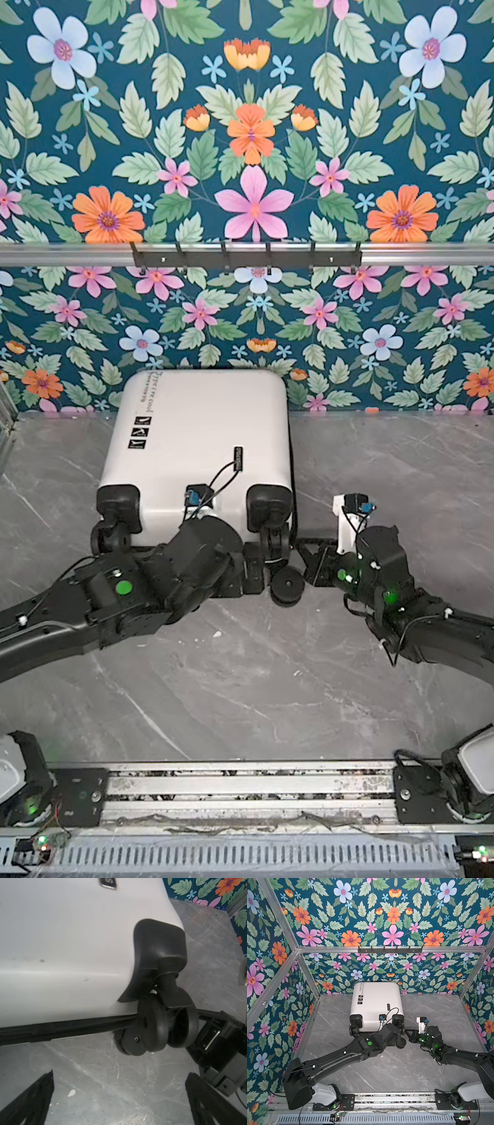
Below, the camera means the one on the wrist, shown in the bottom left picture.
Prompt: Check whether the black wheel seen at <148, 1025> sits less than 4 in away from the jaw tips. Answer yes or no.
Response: Yes.

